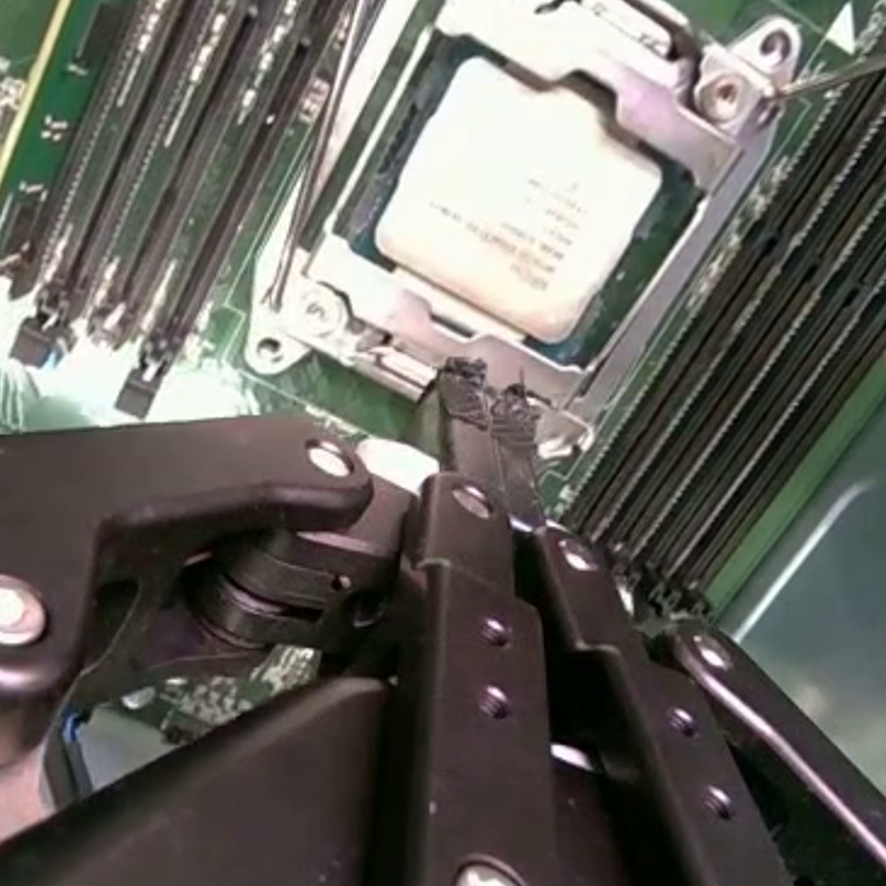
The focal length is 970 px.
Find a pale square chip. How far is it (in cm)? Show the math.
Pixel: (518, 207)
Opposite edges: (465, 299), (577, 94)
Apparent span = sqrt((577 - 465)^2 + (299 - 94)^2) = 234 px
Real span: about 4.1 cm
Distance = focal length * real span / apparent span = 970 * 4.1 / 234 = 17.0 cm
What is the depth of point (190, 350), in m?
0.193
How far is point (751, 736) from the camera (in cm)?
10.8
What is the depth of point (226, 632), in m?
0.108
